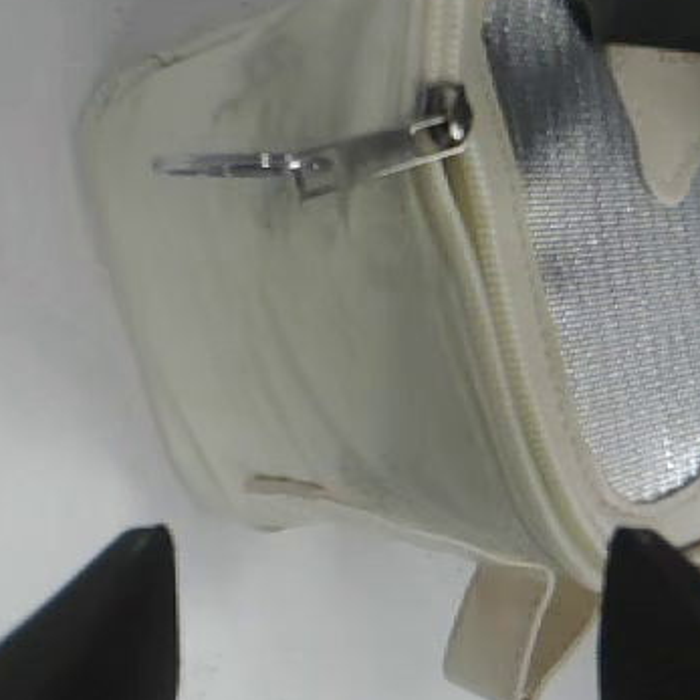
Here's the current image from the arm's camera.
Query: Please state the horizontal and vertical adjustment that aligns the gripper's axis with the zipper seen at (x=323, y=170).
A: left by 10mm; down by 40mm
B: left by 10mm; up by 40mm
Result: B: left by 10mm; up by 40mm
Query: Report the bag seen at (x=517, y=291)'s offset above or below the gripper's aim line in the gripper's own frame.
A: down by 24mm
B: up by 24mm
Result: B: up by 24mm
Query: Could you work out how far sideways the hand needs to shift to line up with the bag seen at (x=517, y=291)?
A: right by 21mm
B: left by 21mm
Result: A: right by 21mm
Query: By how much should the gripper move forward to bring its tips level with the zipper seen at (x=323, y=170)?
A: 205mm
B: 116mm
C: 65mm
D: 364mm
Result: C: 65mm
